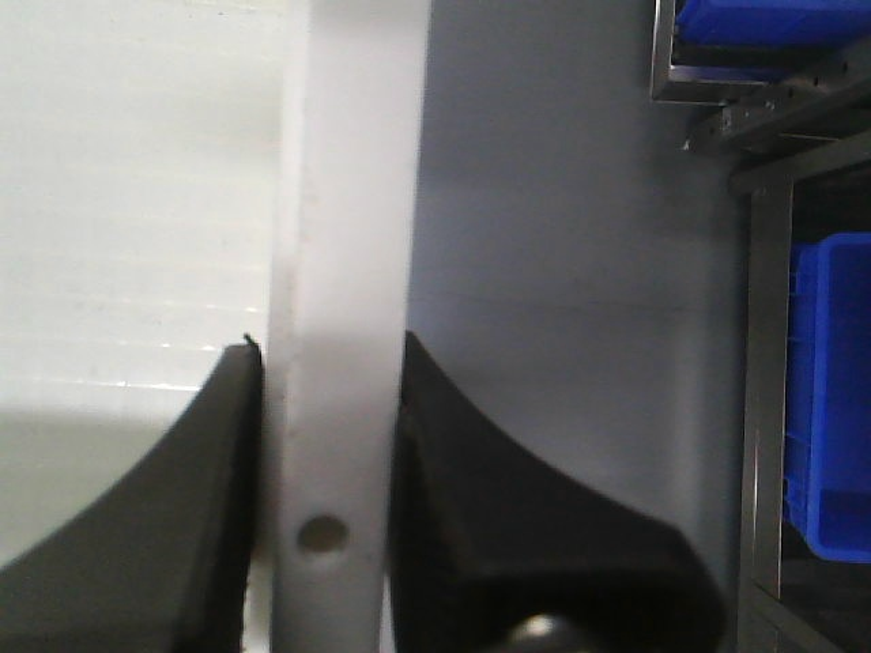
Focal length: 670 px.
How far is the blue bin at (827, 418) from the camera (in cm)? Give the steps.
Actual size ≈ 40.9 cm
Endpoints: (827, 238), (827, 558)
Size in the image = 558 - 238 = 320 px
Depth = focal length * actual size / size in the image = 670 * 40.9 / 320 = 85.6 cm
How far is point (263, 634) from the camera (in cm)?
9.4
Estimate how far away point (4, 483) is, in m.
0.27
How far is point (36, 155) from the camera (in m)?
0.28
